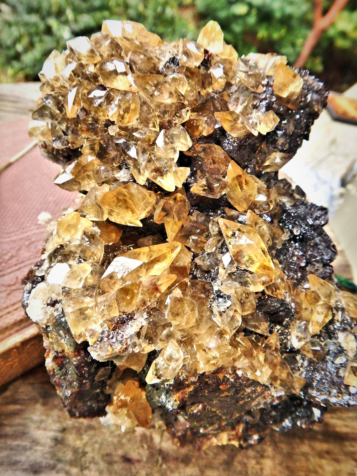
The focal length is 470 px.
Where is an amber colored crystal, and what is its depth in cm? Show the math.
Pixel: (186, 238)
Edge pixels: (133, 22), (230, 442)
Size in pixels = √((230 - 133)² + (442 - 22)²) = 431 px
Actual size ≈ 16.9 cm
Distance = focal length × actual size / size in pixels = 470 × 16.9 / 431 = 18.4 cm
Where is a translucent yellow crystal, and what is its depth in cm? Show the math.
Pixel: (138, 266)
Edge pixels: (100, 284), (180, 246)
Size in pixels = √((180 - 100)² + (284 - 246)²) = 89 px
Actual size ≈ 3.2 cm
Distance = focal length × actual size / size in pixels = 470 × 3.2 / 89 = 16.9 cm
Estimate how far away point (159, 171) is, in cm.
17.6
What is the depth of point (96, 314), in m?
0.176
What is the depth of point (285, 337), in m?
0.199
